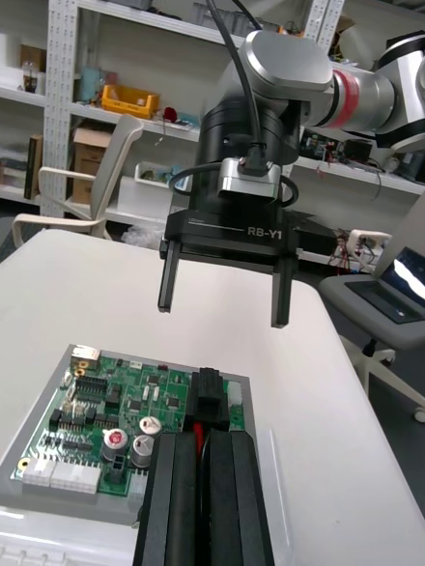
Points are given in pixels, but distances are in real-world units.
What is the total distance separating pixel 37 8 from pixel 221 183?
2.864m

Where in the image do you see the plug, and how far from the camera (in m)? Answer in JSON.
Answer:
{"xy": [210, 399], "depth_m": 0.117}

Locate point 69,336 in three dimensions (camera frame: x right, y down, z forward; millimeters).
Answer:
(-231, 86, 613)

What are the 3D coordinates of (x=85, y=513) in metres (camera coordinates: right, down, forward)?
(-0.084, 0.153, 0.254)

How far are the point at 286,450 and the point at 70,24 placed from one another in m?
2.515

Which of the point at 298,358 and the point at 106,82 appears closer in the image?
the point at 298,358

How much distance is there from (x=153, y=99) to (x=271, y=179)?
8.295 feet

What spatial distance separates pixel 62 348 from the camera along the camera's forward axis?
58.7cm

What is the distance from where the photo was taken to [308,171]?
2.871m

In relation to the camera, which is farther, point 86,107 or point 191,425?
point 86,107

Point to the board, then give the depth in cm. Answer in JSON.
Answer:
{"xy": [100, 413], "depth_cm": 32.9}

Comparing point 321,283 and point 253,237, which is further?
point 321,283

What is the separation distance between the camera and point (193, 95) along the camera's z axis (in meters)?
2.675

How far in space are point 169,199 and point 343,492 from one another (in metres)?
2.398

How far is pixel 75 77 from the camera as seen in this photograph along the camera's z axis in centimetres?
236.4

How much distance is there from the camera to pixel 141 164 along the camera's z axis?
2.678 metres

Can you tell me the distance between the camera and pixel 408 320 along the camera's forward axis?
1.562m

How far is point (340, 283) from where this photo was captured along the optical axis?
175.0cm

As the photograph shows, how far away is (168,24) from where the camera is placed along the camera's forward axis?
212.3 centimetres
